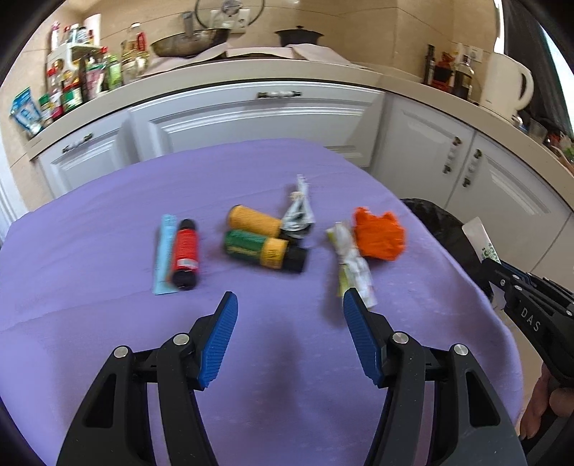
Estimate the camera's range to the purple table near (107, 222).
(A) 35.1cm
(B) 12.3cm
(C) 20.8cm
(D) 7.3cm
(C) 20.8cm

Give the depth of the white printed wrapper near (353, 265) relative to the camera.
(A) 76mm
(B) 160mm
(B) 160mm

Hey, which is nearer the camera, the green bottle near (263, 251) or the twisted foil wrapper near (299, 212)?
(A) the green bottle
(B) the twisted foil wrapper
(A) the green bottle

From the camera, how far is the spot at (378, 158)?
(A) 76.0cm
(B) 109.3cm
(A) 76.0cm

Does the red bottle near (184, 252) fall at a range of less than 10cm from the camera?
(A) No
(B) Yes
(A) No

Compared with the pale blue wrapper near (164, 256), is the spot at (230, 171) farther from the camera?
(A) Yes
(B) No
(A) Yes

